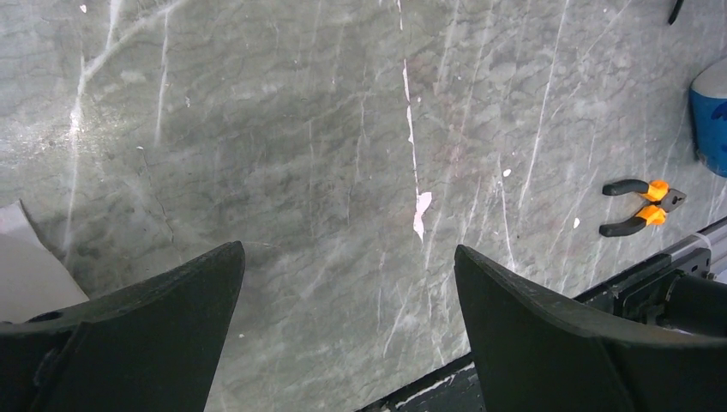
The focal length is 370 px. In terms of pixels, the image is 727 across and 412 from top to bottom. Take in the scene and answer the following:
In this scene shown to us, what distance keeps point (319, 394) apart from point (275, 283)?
0.265ft

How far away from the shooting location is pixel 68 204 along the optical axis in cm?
15.6

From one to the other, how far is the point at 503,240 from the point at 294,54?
8.05 inches

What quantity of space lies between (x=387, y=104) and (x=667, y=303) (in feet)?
1.34

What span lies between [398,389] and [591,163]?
25.7 cm

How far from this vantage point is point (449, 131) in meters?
0.25

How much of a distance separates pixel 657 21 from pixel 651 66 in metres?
0.04

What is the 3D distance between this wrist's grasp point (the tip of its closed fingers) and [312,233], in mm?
66

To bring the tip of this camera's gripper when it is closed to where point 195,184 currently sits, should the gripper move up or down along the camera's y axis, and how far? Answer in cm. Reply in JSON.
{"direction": "up", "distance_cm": 2.9}

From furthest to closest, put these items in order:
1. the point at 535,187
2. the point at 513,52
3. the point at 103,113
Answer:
the point at 535,187
the point at 513,52
the point at 103,113

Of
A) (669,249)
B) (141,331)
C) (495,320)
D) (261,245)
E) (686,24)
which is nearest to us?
(141,331)

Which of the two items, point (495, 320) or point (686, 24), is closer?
point (495, 320)

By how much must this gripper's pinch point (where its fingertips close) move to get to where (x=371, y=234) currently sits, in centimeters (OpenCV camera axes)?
(1.2, -0.1, 8.1)

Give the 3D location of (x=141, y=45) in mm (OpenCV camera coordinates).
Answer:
(-97, -71, 160)

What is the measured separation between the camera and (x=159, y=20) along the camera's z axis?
0.16 metres

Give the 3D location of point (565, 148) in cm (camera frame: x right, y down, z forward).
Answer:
(17.1, -5.0, 31.0)

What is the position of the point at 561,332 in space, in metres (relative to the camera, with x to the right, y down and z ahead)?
(0.039, 0.024, 0.071)

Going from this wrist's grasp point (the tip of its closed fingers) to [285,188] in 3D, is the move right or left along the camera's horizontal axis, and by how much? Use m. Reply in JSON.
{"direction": "left", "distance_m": 0.036}

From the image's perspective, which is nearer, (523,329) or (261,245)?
(523,329)

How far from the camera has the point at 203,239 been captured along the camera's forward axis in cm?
18.4

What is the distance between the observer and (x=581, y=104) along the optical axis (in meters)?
0.31

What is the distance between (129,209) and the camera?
16.7cm

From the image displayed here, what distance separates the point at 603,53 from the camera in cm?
31.7

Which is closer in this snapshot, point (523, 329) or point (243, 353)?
point (523, 329)

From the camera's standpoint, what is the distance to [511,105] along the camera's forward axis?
0.27m

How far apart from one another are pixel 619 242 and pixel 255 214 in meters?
0.37

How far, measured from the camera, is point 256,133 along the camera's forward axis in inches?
7.44
